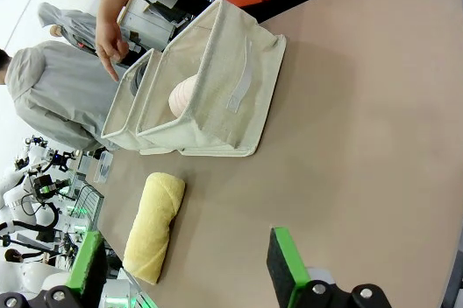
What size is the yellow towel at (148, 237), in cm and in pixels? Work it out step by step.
Real span ≈ 21.2 cm
Opposite edges: (137, 278), (168, 174)
Span in the image = sqrt((168 - 137)^2 + (278 - 174)^2) = 109 px
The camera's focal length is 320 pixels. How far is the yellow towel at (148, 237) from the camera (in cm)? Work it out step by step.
Distance = focal length * real span / span in the image = 320 * 21.2 / 109 = 62.2 cm
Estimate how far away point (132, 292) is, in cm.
103.2
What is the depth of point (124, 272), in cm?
115.9
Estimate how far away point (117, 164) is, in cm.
120.8
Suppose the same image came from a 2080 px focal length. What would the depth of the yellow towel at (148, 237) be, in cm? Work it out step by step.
Distance = focal length * real span / span in the image = 2080 * 21.2 / 109 = 404.6 cm
